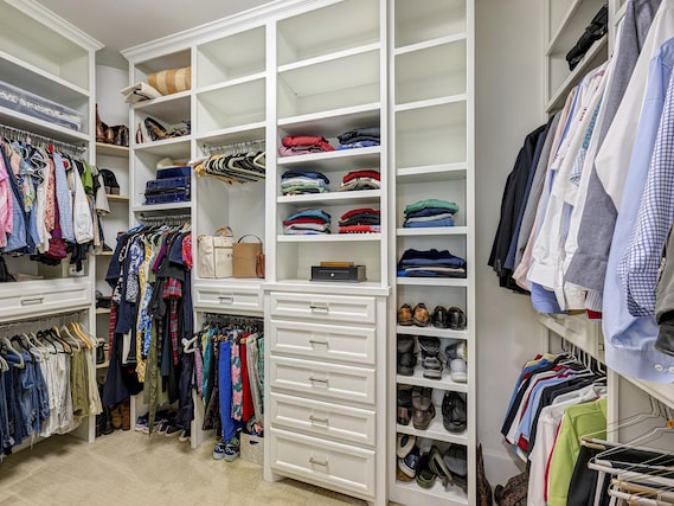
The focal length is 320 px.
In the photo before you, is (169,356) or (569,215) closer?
(569,215)

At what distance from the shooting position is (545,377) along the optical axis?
4.56 feet

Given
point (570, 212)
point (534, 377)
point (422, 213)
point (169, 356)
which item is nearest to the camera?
point (570, 212)

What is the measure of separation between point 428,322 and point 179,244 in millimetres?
1577

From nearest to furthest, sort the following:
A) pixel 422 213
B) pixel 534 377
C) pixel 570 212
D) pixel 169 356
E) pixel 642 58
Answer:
pixel 642 58 < pixel 570 212 < pixel 534 377 < pixel 422 213 < pixel 169 356

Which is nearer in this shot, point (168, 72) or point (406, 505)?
point (406, 505)

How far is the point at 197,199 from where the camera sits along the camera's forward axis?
81.6 inches

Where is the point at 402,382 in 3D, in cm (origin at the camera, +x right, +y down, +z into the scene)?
(33, 66, 162)

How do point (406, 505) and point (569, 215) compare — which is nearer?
point (569, 215)

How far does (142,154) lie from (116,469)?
81.5 inches

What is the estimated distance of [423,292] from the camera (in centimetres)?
191

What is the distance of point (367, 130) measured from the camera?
174cm

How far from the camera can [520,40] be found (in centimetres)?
181

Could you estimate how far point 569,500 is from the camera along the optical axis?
887 millimetres

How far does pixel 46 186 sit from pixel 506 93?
2682 mm

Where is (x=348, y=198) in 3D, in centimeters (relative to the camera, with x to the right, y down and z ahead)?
(6, -30, 175)

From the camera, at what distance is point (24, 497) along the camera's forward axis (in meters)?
1.58

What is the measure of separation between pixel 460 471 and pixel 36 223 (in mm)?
2614

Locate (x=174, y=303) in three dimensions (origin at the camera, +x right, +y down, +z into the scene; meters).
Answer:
(-1.06, 0.33, 2.03)

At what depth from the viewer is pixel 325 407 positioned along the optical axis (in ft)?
5.35

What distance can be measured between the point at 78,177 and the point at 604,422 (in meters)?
2.83

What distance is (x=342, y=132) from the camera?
77.7 inches

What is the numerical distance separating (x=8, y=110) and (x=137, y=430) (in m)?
2.15
